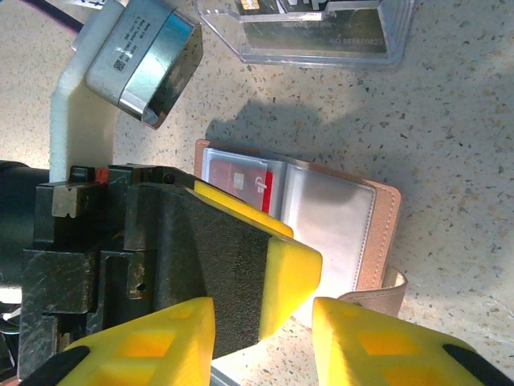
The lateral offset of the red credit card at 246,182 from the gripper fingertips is 0.9 cm left.
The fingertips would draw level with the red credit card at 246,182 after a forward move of 12.4 cm.
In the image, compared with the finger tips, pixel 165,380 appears lower.
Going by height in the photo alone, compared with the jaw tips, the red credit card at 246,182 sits higher.
